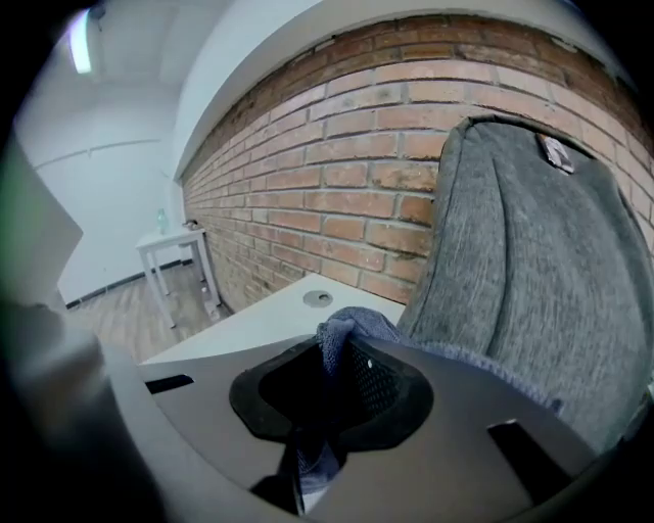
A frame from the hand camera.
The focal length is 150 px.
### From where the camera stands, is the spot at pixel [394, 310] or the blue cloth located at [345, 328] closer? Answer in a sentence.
For the spot at pixel [394, 310] versus the blue cloth located at [345, 328], closer to the camera is the blue cloth located at [345, 328].

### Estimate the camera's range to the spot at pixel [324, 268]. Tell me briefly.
The spot at pixel [324, 268] sits 42.6 cm from the camera.

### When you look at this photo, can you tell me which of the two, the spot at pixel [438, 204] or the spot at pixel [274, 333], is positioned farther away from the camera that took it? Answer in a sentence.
Of the two, the spot at pixel [438, 204] and the spot at pixel [274, 333], the farther is the spot at pixel [274, 333].

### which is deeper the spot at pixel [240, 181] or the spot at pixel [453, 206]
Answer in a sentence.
Between the spot at pixel [453, 206] and the spot at pixel [240, 181], the one that lies farther from the camera is the spot at pixel [240, 181].

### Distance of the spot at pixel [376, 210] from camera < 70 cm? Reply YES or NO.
YES.

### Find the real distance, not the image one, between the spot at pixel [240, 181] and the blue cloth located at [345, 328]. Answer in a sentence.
The estimated distance from the blue cloth located at [345, 328] to the spot at pixel [240, 181] is 73.9 cm.

